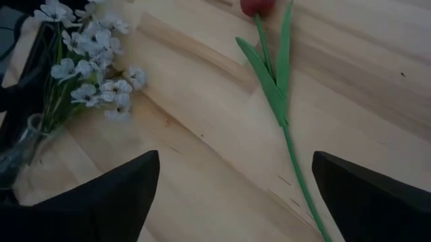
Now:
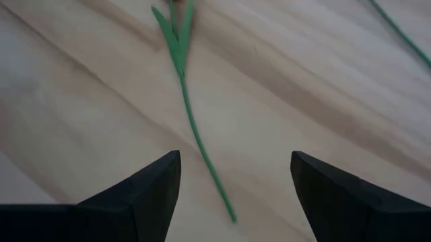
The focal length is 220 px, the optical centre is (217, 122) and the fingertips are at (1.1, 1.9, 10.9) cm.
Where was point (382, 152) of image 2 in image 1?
out of view
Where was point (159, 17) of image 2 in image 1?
[246, 49]
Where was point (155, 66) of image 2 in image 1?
[250, 113]
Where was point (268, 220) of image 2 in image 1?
out of view
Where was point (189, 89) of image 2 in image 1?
[295, 143]
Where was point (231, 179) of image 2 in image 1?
out of view
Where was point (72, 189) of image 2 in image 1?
out of view
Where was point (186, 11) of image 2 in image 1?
[281, 31]
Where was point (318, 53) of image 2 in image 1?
out of view
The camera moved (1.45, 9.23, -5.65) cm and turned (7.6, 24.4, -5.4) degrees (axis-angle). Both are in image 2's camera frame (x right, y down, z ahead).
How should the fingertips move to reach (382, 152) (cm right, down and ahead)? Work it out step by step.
In image 1: out of view, so can't triangulate
Estimated depth ≈ 24.9 cm
Right of the camera ≈ 19.0 cm
Down from the camera ≈ 3.5 cm
Offset = (right, down, depth) - fingertips = (19.0, 3.5, 24.9) - (1.1, 1.9, 10.9) = (17.9, 1.6, 14.0) cm
Between the fingers? no
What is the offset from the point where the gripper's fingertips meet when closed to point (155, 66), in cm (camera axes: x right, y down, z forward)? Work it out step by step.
In image 1: (250, 113)
Lens distortion: small
Without the rotation = (250, 113) rotated by (-7.6, -24.4, 5.4) degrees = (154, 141)
Disparity in y = 141 - 66 = 75 px
Pixels from centre = 141 - 122 = 19 px
Depth = (focal length * move down - pixels from centre * move ahead) / disparity = (220 * 9.23 - 19 * (-5.65)) / 75 = (2030.6 - (-107.35)) / 75 = 2137.95 / 75 = 28.5 cm
Right of the camera = (x - centre x) * depth / focal length = (155 - 217) * 28.5 / 220 = -8.0 cm
Down from the camera = (y - centre y) * depth / focal length = (66 - 122) * 28.5 / 220 = -7.3 cm
Offset = (right, down, depth) - fingertips = (-8.0, -7.3, 28.5) - (1.1, 1.9, 10.9) = (-9.1, -9.2, 17.6) cm
Between the fingers? no
